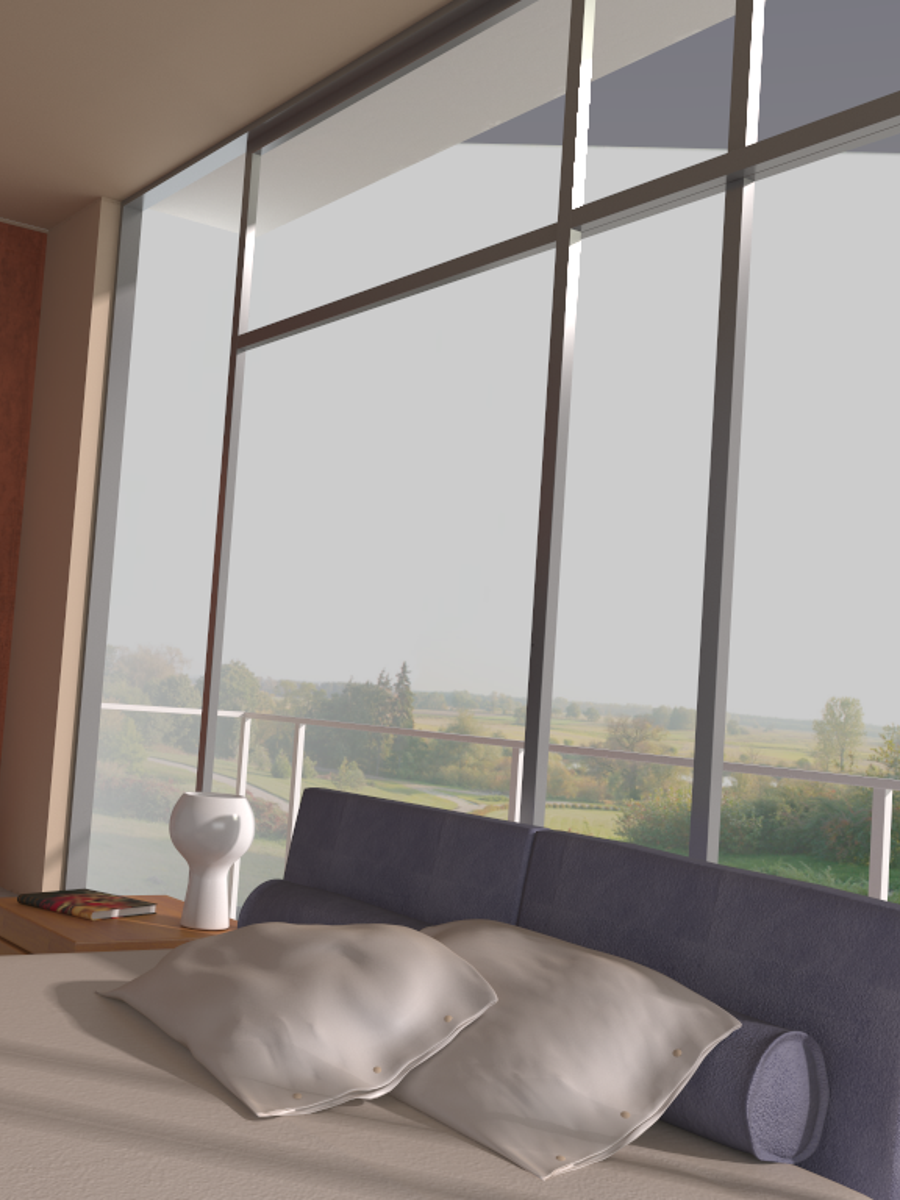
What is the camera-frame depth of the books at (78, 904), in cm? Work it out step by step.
Edge pixels: (24, 893), (147, 914)
Actual size parallel to the image plane ≈ 33.9 cm
Apparent size = √((147 - 24)² + (914 - 893)²) = 125 px
Focal length ≈ 1390 px
Distance = focal length × actual size / apparent size = 1390 × 33.9 / 125 = 377.0 cm
